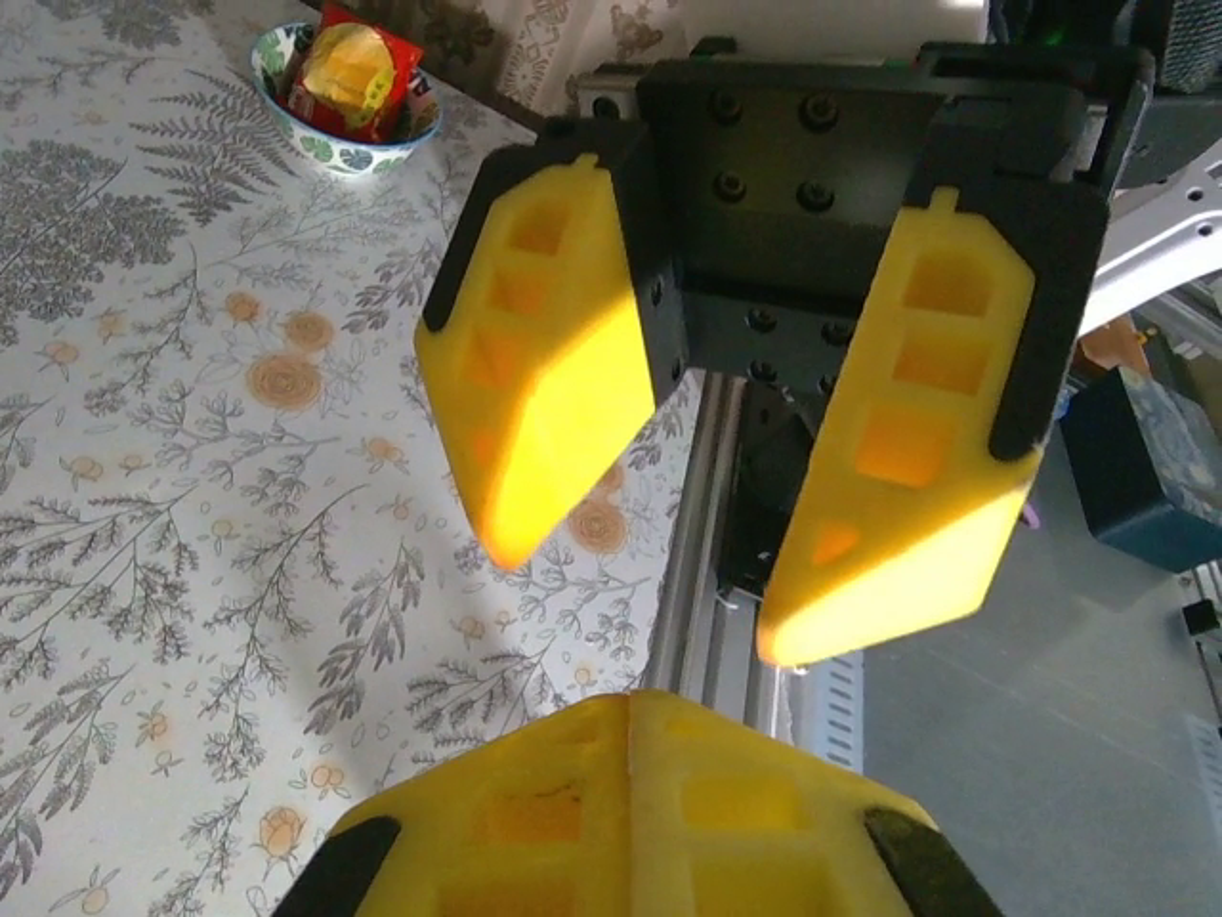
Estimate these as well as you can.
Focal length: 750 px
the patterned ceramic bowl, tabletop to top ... 51 mm
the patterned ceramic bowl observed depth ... 495 mm
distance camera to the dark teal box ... 675 mm
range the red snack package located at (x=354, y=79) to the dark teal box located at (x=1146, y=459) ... 733 mm
